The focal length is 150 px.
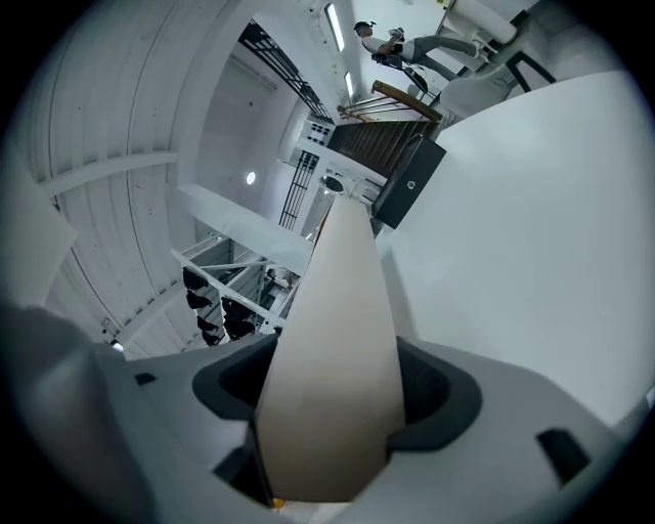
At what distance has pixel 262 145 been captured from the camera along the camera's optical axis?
5.42 metres

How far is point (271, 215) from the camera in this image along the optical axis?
740.5cm

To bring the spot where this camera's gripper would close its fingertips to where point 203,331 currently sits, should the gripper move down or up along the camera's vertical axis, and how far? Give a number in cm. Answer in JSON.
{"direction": "down", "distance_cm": 71.0}

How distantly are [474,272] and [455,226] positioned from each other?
86 mm

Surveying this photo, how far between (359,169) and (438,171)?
116.68 inches

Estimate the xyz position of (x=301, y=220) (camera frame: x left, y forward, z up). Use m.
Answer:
(1.369, 6.980, 1.989)

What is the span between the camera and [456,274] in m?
0.14

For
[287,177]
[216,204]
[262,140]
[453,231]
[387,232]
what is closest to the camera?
[453,231]

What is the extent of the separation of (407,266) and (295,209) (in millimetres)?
7476

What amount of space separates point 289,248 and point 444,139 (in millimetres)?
1203

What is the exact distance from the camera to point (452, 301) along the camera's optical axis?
0.436ft

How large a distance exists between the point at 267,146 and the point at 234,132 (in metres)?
1.80

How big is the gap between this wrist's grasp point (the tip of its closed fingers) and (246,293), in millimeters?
1576

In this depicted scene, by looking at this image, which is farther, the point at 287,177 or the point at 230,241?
the point at 287,177

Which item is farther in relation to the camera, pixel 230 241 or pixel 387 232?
pixel 230 241

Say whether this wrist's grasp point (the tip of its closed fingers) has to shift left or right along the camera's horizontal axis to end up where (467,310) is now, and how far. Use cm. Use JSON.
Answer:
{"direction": "right", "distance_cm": 13.2}

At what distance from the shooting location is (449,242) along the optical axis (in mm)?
176

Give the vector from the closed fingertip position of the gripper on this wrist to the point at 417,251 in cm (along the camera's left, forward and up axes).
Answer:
(-16.0, 14.7, 7.4)

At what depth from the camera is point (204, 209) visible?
125.4 cm

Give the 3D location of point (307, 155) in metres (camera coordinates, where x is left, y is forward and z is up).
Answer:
(1.055, 6.136, 4.918)

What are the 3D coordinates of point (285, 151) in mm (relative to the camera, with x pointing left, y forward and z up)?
(2099, 6039, 5111)

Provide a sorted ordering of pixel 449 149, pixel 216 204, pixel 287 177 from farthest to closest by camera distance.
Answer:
pixel 287 177, pixel 216 204, pixel 449 149

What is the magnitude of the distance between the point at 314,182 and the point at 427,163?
7.03 meters

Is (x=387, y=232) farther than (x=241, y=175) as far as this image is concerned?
No

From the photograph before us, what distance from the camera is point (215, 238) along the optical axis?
1341 mm

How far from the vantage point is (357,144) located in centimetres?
384.3

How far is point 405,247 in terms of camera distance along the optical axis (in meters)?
0.31
